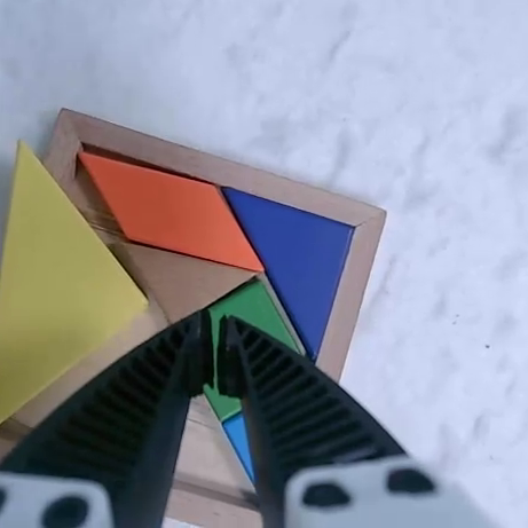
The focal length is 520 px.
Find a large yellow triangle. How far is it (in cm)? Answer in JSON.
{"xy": [54, 281], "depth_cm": 17.5}
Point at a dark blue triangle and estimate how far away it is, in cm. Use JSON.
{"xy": [307, 259], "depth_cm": 18.5}
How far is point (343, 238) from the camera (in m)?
0.186
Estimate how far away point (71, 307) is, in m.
0.175
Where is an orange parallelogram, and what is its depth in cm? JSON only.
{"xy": [172, 212], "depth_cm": 18.3}
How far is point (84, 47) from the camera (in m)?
0.194
